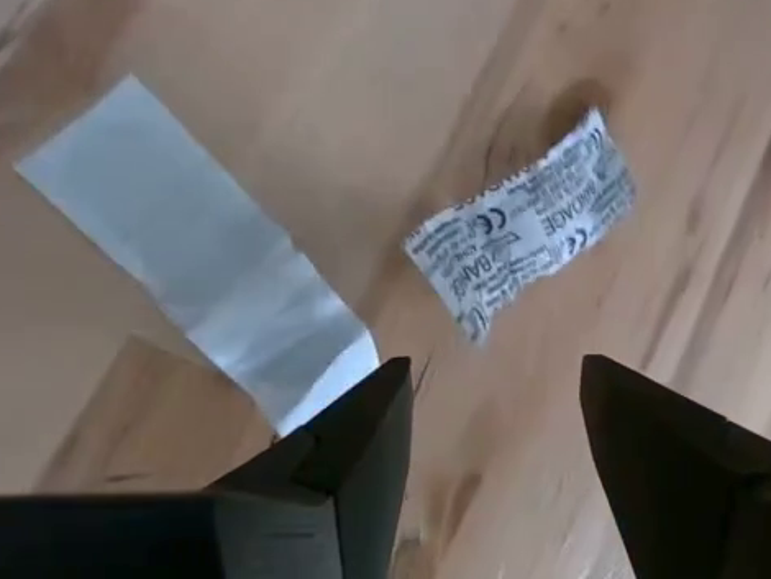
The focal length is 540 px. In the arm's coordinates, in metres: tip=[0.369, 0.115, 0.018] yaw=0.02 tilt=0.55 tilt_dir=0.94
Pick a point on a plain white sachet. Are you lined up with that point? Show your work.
Plain white sachet: pixel (189, 276)
Spot straight below the gripper: (462, 364)
Offset right in the picture ≈ -0.062 m
Offset up in the picture ≈ 0.019 m
Picture right, in the arm's axes = (cos(yaw), sin(yaw)) = (cos(0.02), sin(0.02)) = (1.000, 0.020)
Picture up, in the arm's axes = (-sin(yaw), cos(yaw)) = (-0.020, 1.000)
Move = offset right · picture right + offset up · picture up = -0.062 · (1.000, 0.020) + 0.019 · (-0.020, 1.000) = (-0.062, 0.018) m
Goal = tip + move = (0.369, 0.115) + (-0.062, 0.018) = (0.307, 0.133) m
Distance to move = √((-0.062)² + 0.018²) = 0.065 m
Lined up (within 0.02 m)? 0.065 ≥ 0.02, so no
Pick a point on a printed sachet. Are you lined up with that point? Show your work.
Printed sachet: pixel (525, 223)
Spot straight below the gripper: (462, 364)
Offset right in the picture ≈ 0.014 m
Offset up in the picture ≈ 0.035 m
Picture right, in the arm's axes = (cos(yaw), sin(yaw)) = (cos(0.02), sin(0.02)) = (1.000, 0.020)
Picture up, in the arm's axes = (-sin(yaw), cos(yaw)) = (-0.020, 1.000)
Move = offset right · picture right + offset up · picture up = 0.014 · (1.000, 0.020) + 0.035 · (-0.020, 1.000) = (0.013, 0.035) m
Goal = tip + move = (0.369, 0.115) + (0.013, 0.035) = (0.382, 0.150) m
Distance to move = √(0.013² + 0.035²) = 0.037 m
Lined up (within 0.02 m)? 0.037 ≥ 0.02, so no
